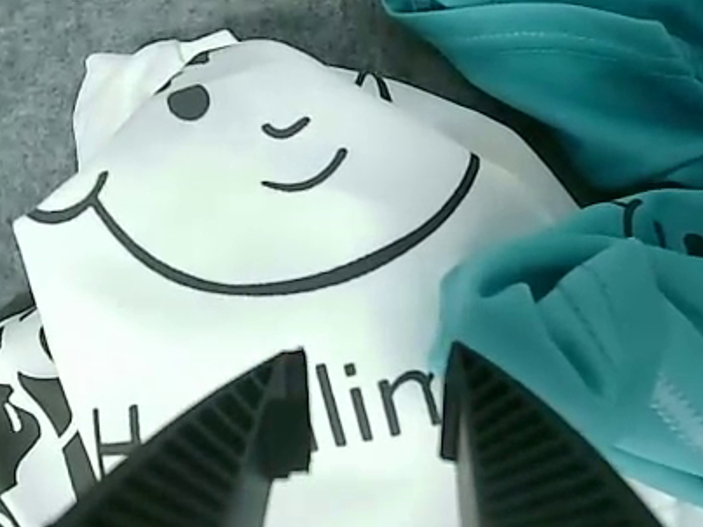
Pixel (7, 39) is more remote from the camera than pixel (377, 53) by 1.7 in.
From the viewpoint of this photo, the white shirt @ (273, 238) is 6.9 in away.
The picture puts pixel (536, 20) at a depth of 9.3 in.
